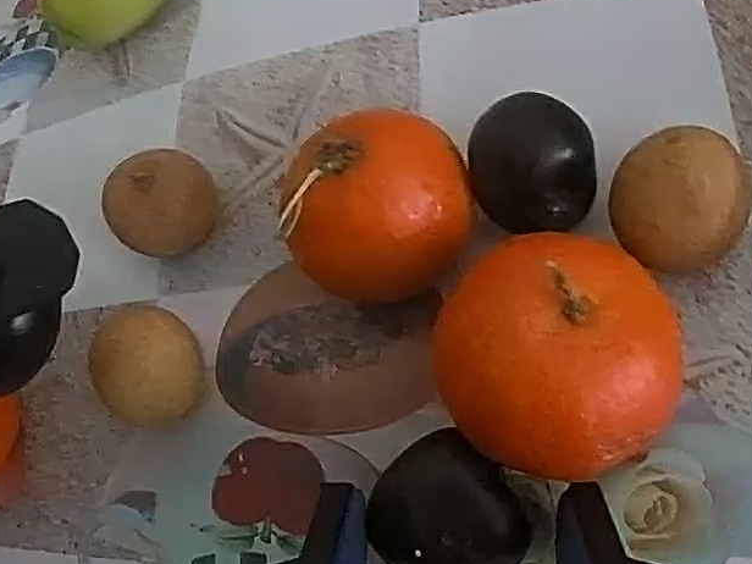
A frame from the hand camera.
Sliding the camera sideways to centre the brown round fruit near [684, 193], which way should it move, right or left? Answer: right
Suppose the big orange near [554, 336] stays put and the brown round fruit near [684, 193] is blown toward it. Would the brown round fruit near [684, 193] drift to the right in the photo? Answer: no
